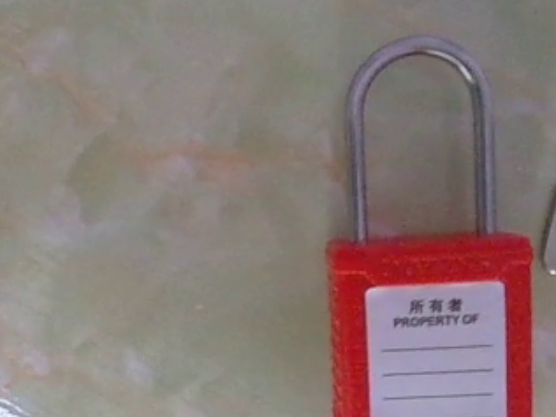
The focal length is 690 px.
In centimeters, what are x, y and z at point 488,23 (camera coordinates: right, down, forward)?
(4.5, -4.0, 15.7)

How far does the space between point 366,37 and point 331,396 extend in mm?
81

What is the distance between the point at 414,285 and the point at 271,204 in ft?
0.123

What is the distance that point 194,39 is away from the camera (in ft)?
0.507

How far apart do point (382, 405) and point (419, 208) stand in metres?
0.045

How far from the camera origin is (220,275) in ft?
0.517

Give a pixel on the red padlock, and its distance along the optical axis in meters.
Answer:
[428,343], 0.140 meters

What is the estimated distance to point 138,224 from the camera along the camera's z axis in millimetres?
156

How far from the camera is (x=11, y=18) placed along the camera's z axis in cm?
15.2

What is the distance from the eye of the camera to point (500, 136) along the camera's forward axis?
15.9 cm

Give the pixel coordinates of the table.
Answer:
[155, 9]

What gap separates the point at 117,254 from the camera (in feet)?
0.512

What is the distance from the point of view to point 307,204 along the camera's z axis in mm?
158

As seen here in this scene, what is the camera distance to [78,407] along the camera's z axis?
0.158 m

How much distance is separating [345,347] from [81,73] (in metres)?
0.084

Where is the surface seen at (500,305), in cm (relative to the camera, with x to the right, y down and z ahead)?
(4.3, 1.9, 14.0)
